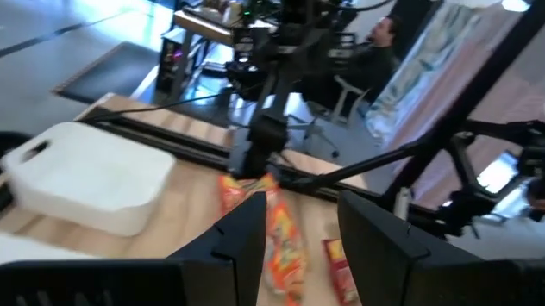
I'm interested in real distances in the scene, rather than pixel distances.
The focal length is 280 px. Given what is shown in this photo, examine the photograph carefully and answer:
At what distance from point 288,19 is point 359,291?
42.8cm

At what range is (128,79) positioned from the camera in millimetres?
2536

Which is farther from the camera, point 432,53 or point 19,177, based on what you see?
point 432,53

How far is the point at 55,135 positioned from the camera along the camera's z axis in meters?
0.441

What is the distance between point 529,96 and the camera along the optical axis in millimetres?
2186

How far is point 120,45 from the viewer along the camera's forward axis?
3145 millimetres

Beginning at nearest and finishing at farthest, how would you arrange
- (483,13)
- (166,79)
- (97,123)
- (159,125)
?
(97,123)
(159,125)
(166,79)
(483,13)

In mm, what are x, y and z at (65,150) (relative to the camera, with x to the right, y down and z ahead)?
(-327, -4, 441)

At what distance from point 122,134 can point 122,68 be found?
8.146ft

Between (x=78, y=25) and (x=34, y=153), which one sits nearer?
(x=34, y=153)

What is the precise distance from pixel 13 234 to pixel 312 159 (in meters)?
0.686

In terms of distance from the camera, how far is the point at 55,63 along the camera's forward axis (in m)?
2.382

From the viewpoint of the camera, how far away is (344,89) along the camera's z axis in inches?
111.65

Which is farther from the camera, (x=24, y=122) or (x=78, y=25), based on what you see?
(x=78, y=25)

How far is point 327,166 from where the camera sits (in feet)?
2.806

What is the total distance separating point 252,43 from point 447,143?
50.8 cm

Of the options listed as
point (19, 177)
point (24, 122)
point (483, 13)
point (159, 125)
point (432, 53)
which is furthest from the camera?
point (432, 53)

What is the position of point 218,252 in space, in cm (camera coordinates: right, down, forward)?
(-1.2, 2.2, 6.1)

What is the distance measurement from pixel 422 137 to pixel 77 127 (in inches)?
28.13

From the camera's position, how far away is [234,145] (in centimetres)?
73.2

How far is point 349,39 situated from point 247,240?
1.387 feet

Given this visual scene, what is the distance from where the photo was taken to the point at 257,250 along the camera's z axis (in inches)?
3.29

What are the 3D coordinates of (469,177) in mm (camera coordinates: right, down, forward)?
(499, 64, 693)
